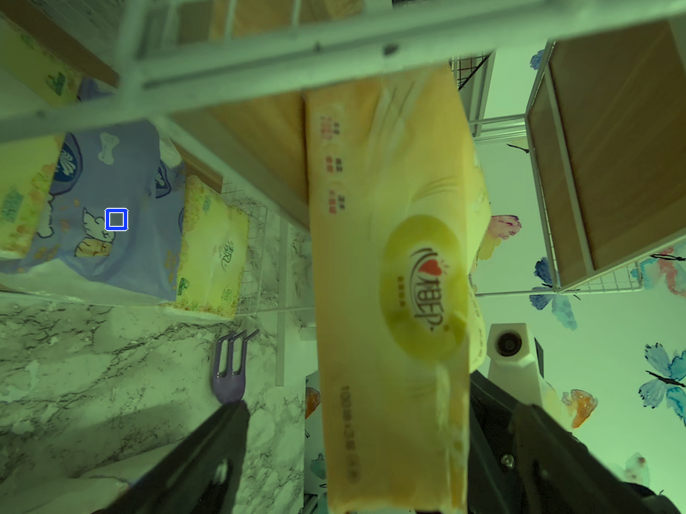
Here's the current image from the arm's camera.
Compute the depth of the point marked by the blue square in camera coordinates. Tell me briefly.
Maybe 22.3cm.
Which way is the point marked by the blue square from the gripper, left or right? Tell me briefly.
The point marked by the blue square? left.
